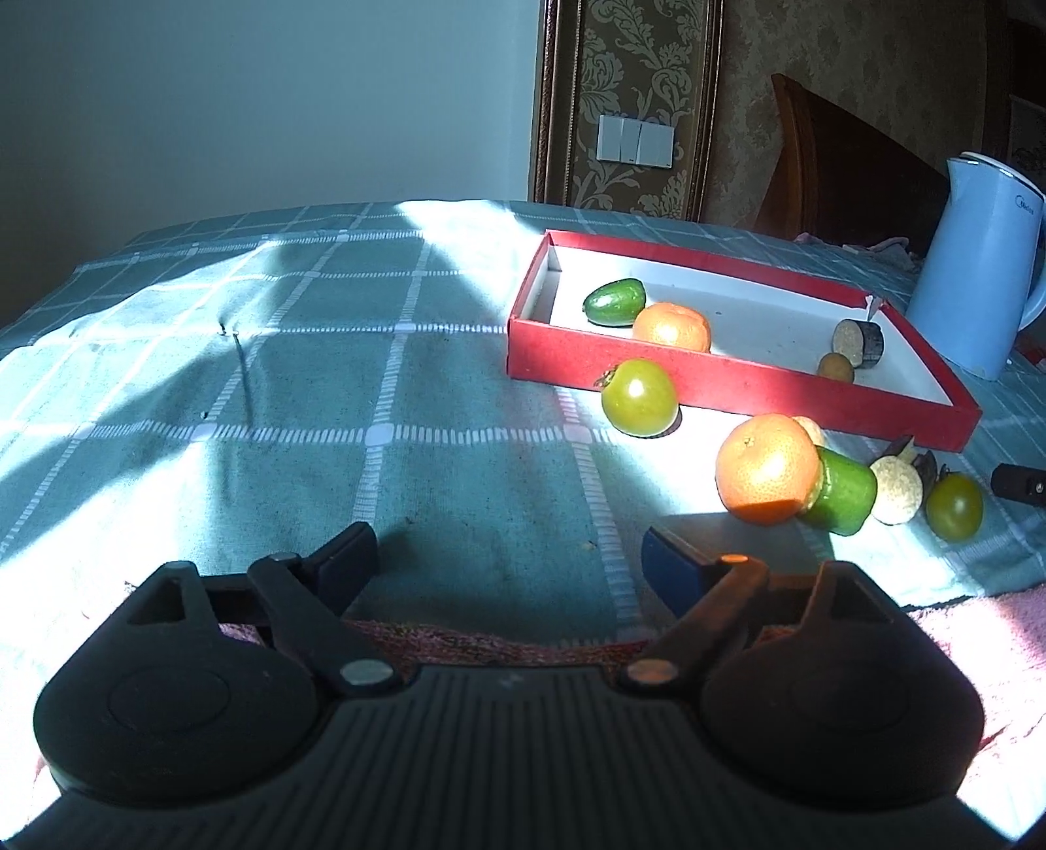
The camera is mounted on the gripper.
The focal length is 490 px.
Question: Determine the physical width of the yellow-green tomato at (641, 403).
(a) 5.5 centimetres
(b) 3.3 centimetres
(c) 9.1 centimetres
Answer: (b) 3.3 centimetres

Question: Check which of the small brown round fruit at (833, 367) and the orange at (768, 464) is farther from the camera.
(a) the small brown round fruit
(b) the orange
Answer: (a) the small brown round fruit

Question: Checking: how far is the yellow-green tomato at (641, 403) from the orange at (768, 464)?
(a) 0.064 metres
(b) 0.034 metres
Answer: (a) 0.064 metres

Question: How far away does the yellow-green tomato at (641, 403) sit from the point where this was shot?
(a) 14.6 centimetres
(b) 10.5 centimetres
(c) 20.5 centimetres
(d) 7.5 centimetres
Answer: (c) 20.5 centimetres

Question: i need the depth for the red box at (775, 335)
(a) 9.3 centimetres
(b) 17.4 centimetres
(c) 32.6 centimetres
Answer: (c) 32.6 centimetres

